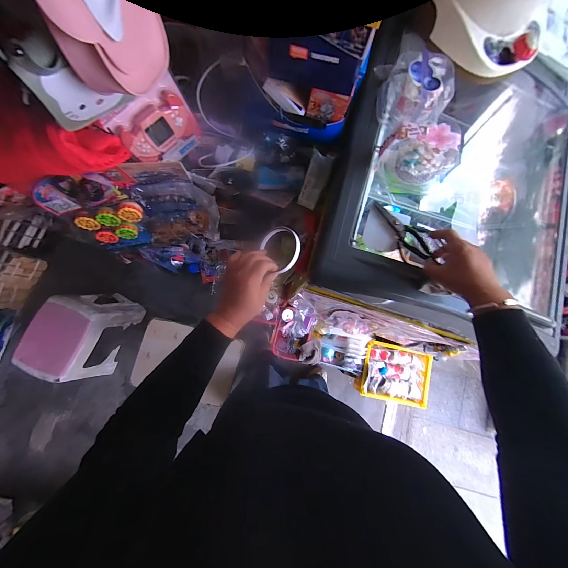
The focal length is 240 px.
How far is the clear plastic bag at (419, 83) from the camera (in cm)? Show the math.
Opposite edges: (410, 36), (410, 123)
True size ~ 17.5 cm
Size in the image = 123 - 36 = 87 px
Distance from the camera = focal length * true size / size in the image = 240 * 17.5 / 87 = 48.3 cm
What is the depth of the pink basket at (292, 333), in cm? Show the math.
Opposite edges: (299, 310), (282, 358)
True size ~ 21.9 cm
Size in the image = sqrt((299 - 282)**2 + (358 - 310)**2) = 51 px
Distance from the camera = focal length * true size / size in the image = 240 * 21.9 / 51 = 103.1 cm
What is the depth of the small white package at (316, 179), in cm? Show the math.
Opposite edges: (324, 155), (306, 208)
True size ~ 13.6 cm
Size in the image = sqrt((324 - 306)**2 + (208 - 155)**2) = 56 px
Distance from the camera = focal length * true size / size in the image = 240 * 13.6 / 56 = 58.3 cm
